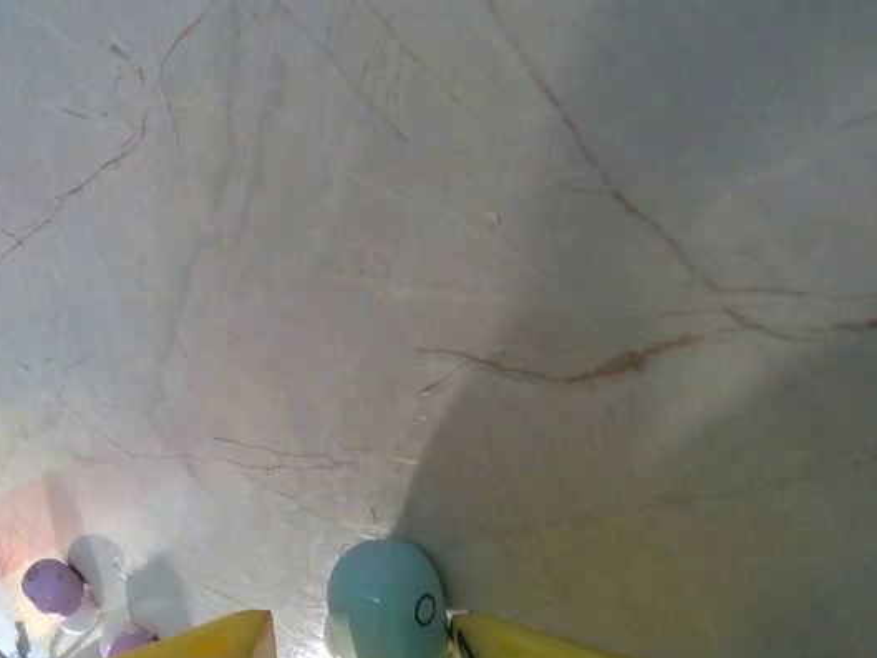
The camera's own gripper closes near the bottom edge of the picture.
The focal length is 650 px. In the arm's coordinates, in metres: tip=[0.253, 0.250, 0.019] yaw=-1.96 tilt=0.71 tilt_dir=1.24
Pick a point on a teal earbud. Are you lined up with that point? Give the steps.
Teal earbud: at (388, 617)
Spot straight below the gripper: (362, 645)
Error right in the image ~ 0.006 m
Error up in the image ~ 0.010 m
Image right, in the arm's axes = (cos(yaw), sin(yaw)) = (cos(-1.96), sin(-1.96)) = (-0.379, -0.925)
Image up, in the arm's axes = (-sin(yaw), cos(yaw)) = (0.925, -0.379)
Move = error right * image right + error up * image up = 0.006 * (-0.379, -0.925) + 0.010 * (0.925, -0.379) = (0.007, -0.009) m
New position = tip + move = (0.253, 0.250) + (0.007, -0.009) = (0.260, 0.241) m
Length of the move = sqrt(0.007**2 + (-0.009)**2) = 0.011 m
Lined up (within 0.02 m)? 0.011 < 0.02, so yes
